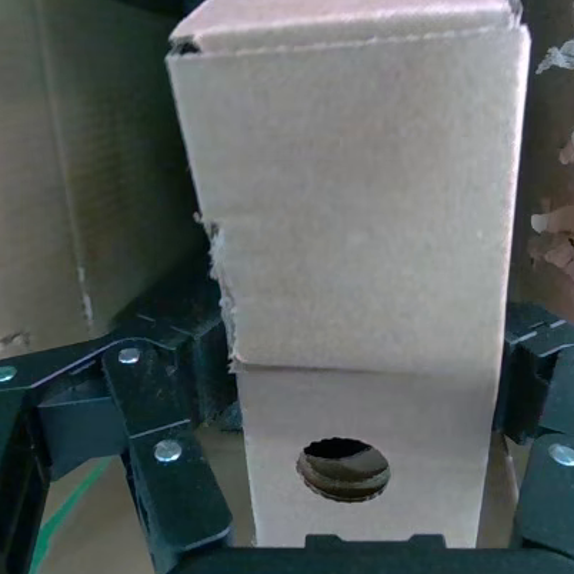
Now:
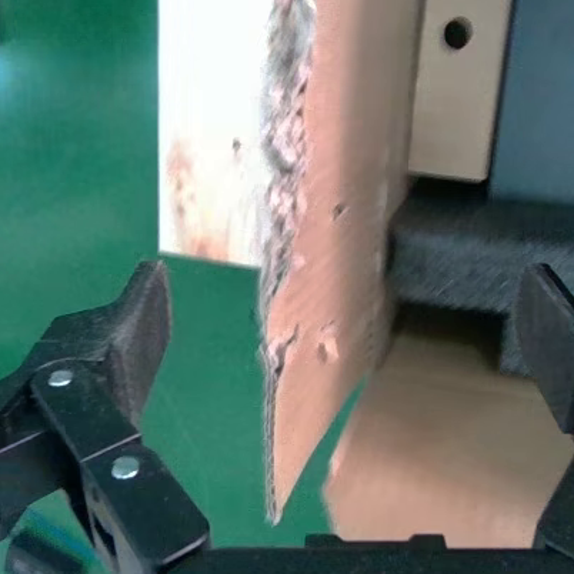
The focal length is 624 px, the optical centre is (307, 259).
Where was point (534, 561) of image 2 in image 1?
on the gripper
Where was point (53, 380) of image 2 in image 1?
on the gripper
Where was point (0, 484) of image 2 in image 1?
on the gripper
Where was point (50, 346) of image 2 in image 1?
on the gripper
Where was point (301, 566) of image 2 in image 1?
on the gripper
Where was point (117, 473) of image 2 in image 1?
on the gripper
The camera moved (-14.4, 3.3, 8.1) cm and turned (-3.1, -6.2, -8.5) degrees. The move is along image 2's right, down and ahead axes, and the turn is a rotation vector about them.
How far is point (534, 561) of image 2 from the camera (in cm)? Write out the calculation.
Match in image 1: it moves with the camera, so can't triangulate
Estimated depth ≈ 7.6 cm
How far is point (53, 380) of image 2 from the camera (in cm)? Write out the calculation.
Match in image 1: it moves with the camera, so can't triangulate
Estimated depth ≈ 11.1 cm
